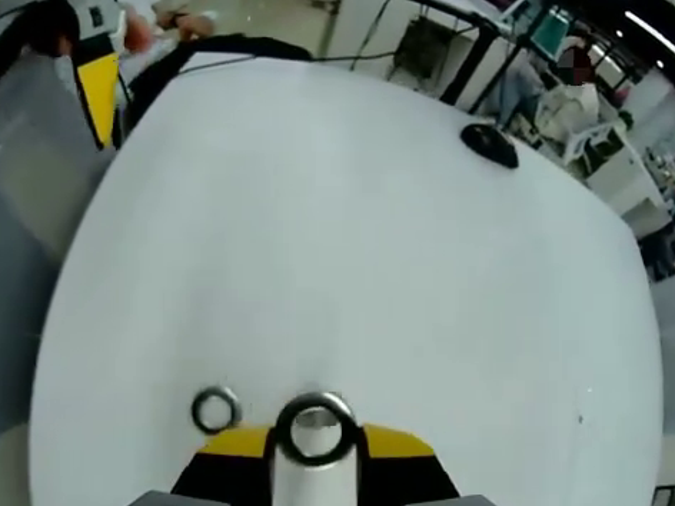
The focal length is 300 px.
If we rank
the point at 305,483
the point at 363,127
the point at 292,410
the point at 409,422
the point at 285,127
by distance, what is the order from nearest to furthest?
the point at 292,410
the point at 305,483
the point at 409,422
the point at 285,127
the point at 363,127

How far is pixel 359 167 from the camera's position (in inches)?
12.26

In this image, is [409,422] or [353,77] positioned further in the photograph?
[353,77]

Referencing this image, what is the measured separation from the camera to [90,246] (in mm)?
199

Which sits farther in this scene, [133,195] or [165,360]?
[133,195]

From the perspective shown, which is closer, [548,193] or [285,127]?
[285,127]

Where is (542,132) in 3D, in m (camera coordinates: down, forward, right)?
(-0.853, 1.574, 1.378)

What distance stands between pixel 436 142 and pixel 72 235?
437mm

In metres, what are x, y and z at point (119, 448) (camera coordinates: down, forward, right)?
(0.134, 0.139, -0.153)

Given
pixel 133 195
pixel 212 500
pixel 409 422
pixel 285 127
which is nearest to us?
pixel 212 500

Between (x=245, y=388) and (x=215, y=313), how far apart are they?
0.059 meters

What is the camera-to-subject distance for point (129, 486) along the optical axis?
127 millimetres

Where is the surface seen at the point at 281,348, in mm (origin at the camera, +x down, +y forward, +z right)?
(68, 208, -40)

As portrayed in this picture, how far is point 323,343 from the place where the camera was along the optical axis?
0.715 feet

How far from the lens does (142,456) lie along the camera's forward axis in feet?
0.465

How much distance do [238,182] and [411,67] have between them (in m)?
2.211

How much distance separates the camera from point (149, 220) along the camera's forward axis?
0.224 m

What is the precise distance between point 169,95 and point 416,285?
36.7 cm

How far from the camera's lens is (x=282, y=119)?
321 mm

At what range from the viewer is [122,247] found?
0.207 m

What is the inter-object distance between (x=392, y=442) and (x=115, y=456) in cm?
19.8

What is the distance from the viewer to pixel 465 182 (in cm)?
35.5

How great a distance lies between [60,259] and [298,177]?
24.3cm
